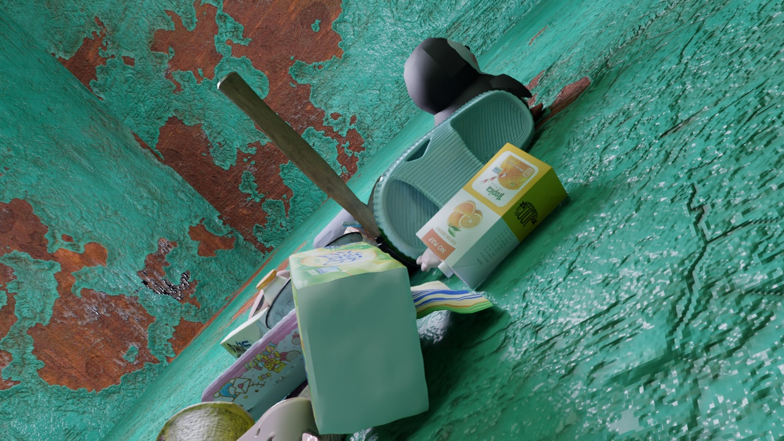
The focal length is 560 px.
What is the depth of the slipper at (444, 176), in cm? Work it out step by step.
Edges: (517, 96), (384, 232)
Actual size parallel to the image plane ≈ 21.9 cm
Apparent size = √((517 - 384)² + (232 - 96)²) = 190 px
Distance = focal length × actual size / apparent size = 560 × 21.9 / 190 = 64.5 cm
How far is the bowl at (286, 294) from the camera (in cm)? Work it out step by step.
Edges: (266, 325), (359, 232)
Actual size parallel to the image plane ≈ 15.8 cm
Apparent size = √((359 - 266)² + (325 - 232)²) = 132 px
Distance = focal length × actual size / apparent size = 560 × 15.8 / 132 = 67.0 cm
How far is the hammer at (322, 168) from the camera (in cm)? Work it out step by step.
Edges: (225, 77), (417, 268)
Actual size parallel to the image plane ≈ 31.4 cm
Apparent size = √((417 - 225)² + (268 - 77)²) = 271 px
Distance = focal length × actual size / apparent size = 560 × 31.4 / 271 = 64.9 cm
